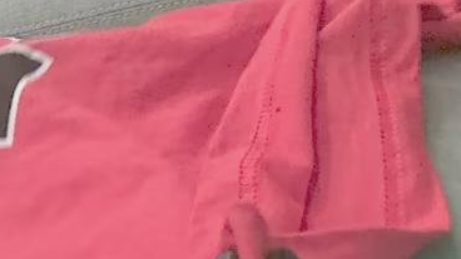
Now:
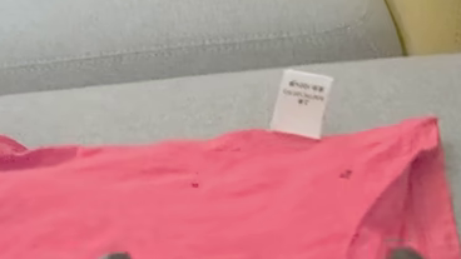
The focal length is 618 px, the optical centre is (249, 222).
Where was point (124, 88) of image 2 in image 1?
hidden
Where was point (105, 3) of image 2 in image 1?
out of view
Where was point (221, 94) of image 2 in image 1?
hidden
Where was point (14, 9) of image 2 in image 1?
out of view
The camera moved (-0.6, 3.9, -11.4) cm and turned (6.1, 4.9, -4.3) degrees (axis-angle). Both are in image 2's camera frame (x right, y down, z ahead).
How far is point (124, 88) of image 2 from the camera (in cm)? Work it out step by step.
In image 1: hidden, so can't triangulate
Depth by eye ≈ 43.2 cm
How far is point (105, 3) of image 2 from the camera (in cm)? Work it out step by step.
In image 1: out of view, so can't triangulate
Depth by eye ≈ 63.0 cm
